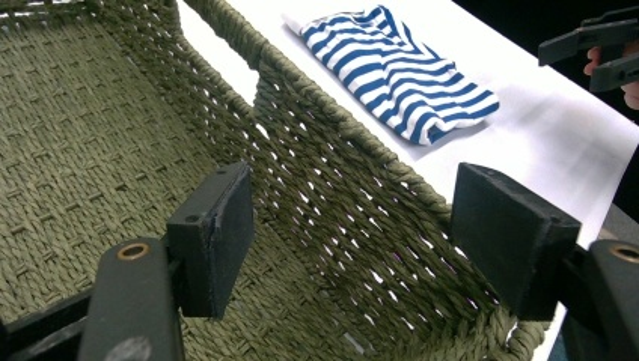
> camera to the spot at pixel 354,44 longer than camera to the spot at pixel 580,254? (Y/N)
Y
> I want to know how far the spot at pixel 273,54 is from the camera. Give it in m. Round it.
0.14
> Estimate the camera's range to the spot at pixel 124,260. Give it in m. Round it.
0.06
